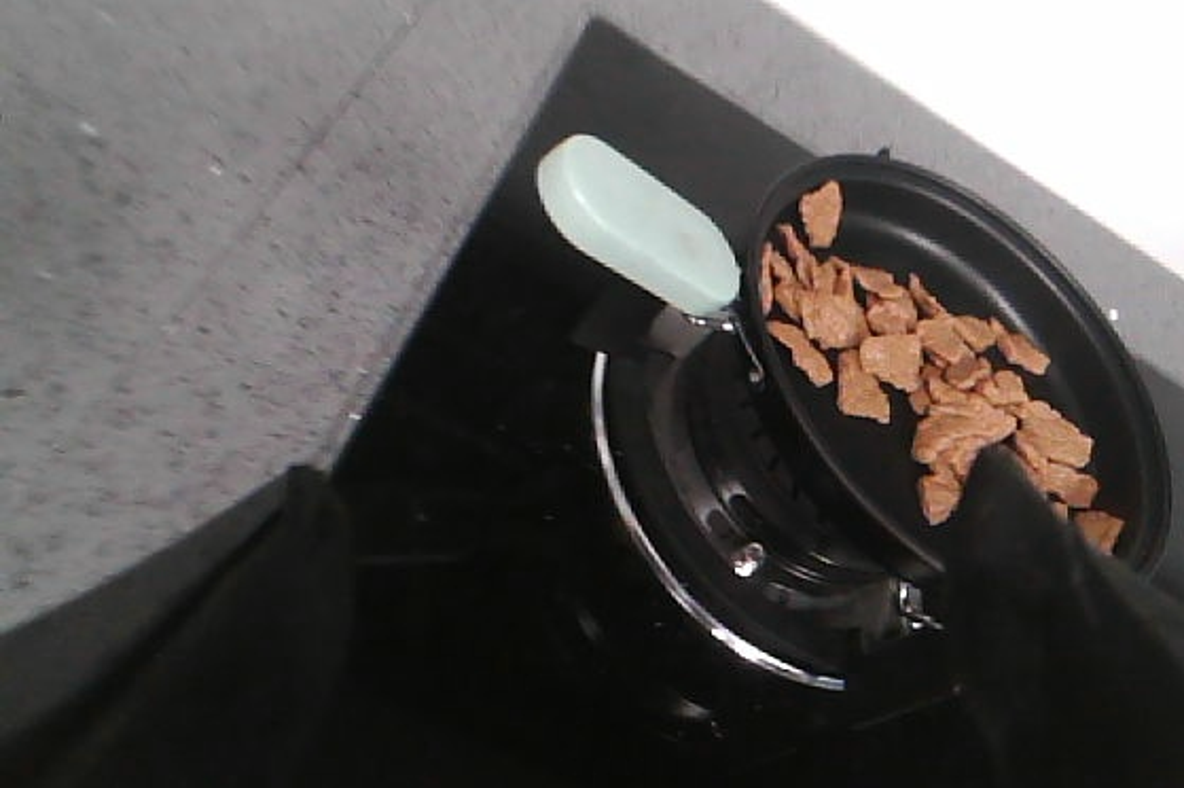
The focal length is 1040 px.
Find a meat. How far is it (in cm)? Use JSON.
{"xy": [820, 208], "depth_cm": 35.1}
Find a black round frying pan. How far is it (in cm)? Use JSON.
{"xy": [911, 221], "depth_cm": 38.2}
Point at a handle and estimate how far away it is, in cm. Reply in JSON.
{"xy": [615, 210], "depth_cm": 24.0}
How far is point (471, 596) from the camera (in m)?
0.297
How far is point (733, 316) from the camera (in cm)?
29.5
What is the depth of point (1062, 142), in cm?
58.9
